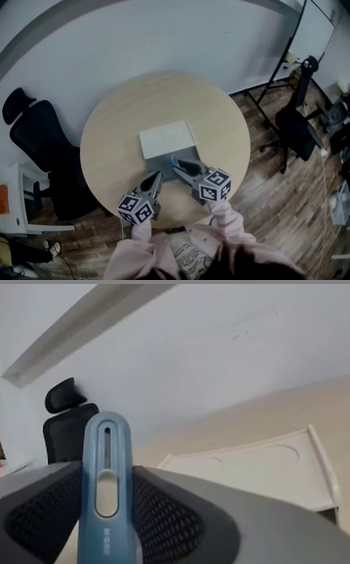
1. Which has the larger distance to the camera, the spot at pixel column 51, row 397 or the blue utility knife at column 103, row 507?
It would be the spot at pixel column 51, row 397.
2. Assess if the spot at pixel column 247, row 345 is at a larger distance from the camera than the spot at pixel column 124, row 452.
Yes
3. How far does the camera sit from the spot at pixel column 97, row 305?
Roughly 769mm from the viewpoint.
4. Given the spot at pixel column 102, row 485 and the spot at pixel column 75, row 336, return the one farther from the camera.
The farther one is the spot at pixel column 75, row 336.
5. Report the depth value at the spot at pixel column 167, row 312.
Looks like 740mm.
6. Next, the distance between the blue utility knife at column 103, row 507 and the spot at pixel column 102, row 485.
My estimate is 14mm.
